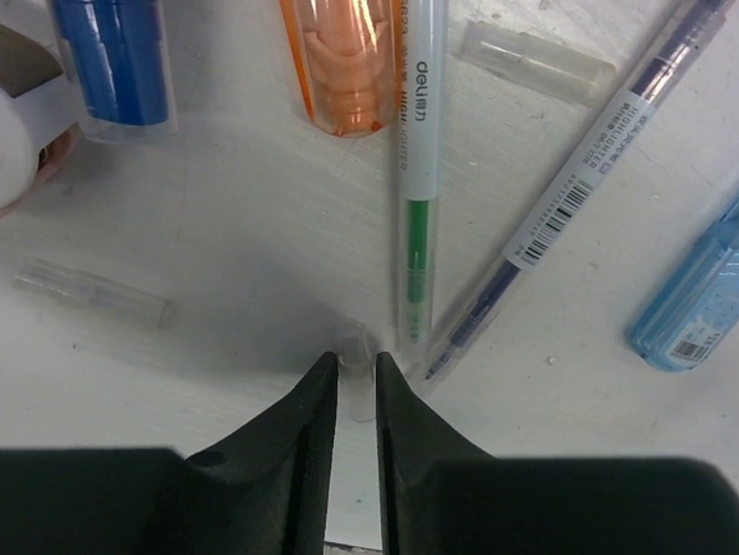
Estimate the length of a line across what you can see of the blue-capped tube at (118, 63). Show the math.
True size ≈ 1.7 cm
Edges: (66, 72), (167, 56)
Size in the image = √((167 − 66)² + (72 − 56)²) = 102 px
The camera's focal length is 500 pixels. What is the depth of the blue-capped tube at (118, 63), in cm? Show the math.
Depth = focal length × true size ÷ size in the image = 500 × 1.7 ÷ 102 = 8.3 cm
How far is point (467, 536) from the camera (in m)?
0.03
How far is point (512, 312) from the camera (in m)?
0.15
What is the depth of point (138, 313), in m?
0.13
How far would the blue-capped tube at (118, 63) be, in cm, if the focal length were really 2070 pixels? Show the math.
Depth = focal length × true size ÷ size in the image = 2070 × 1.7 ÷ 102 = 34.5 cm
